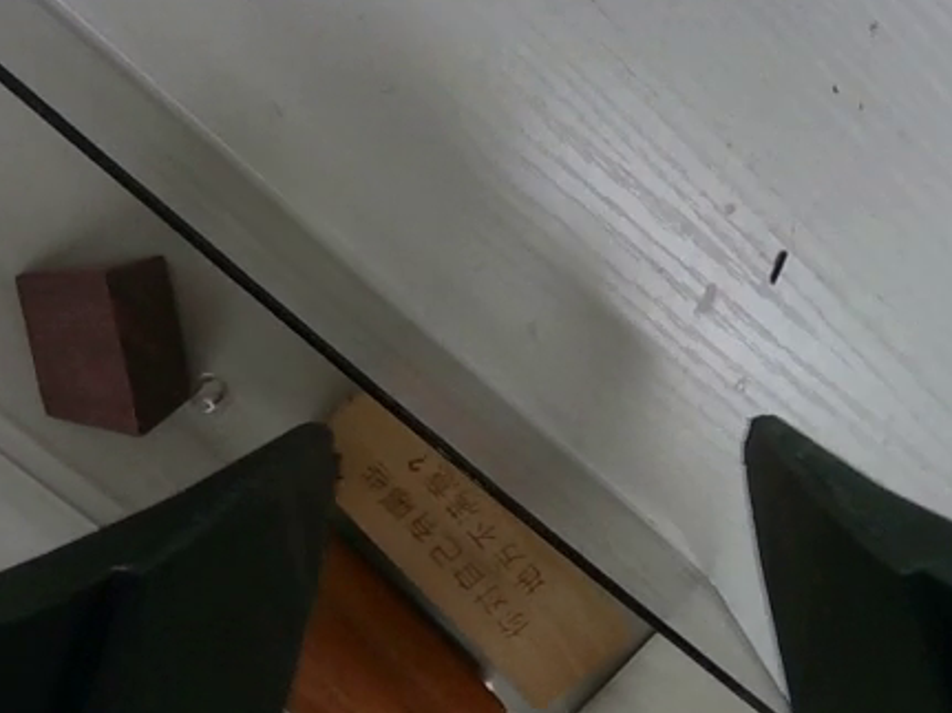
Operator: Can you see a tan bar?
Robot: Yes.
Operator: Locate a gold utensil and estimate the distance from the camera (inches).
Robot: Not in view.
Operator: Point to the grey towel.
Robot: Not in the image.
